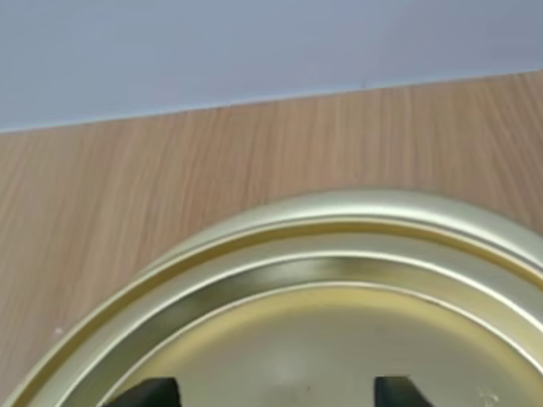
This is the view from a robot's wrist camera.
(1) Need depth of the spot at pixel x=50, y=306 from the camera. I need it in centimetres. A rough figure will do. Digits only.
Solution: 28
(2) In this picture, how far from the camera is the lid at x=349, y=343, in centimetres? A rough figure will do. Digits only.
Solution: 16
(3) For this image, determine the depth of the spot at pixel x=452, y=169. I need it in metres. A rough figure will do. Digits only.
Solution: 0.27
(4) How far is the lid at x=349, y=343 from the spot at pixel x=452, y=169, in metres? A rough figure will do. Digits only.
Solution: 0.14
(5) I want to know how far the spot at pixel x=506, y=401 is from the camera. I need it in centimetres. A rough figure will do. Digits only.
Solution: 14
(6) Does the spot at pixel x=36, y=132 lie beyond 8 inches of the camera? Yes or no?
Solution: yes
